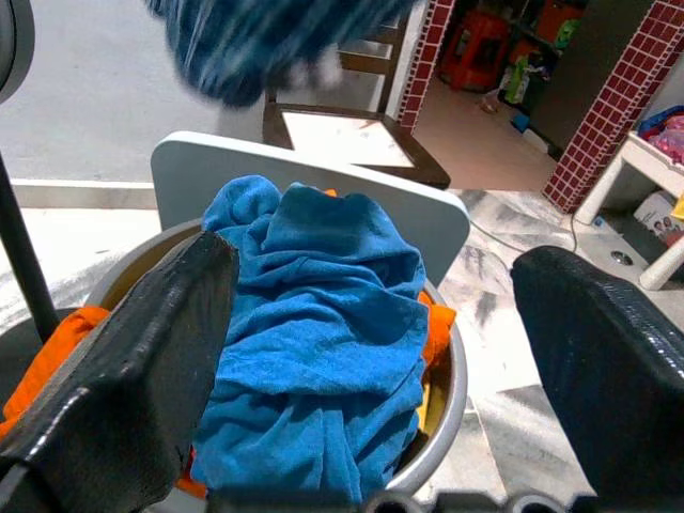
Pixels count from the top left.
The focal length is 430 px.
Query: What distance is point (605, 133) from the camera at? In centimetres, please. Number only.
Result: 168.3
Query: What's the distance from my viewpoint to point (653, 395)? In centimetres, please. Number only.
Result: 6.1
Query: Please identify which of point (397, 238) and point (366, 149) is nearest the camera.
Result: point (397, 238)
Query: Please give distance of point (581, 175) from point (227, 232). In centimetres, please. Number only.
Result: 183.8
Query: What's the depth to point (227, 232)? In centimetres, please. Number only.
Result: 32.8
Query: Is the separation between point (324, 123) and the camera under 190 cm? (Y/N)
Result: Y
